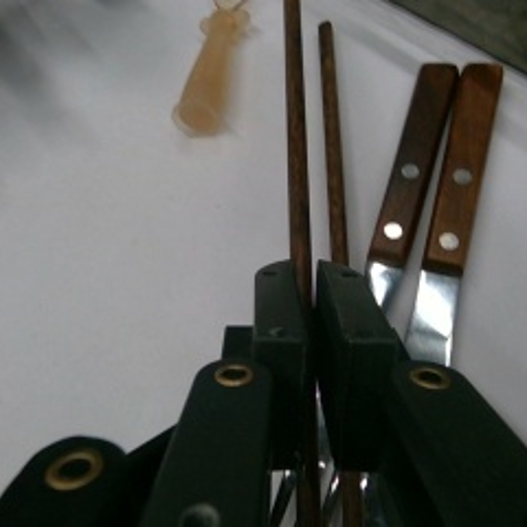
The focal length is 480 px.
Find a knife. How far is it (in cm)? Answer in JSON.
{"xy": [429, 332], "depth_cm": 14.8}
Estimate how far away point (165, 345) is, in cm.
16.6
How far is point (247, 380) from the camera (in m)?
0.068
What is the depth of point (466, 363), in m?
0.145
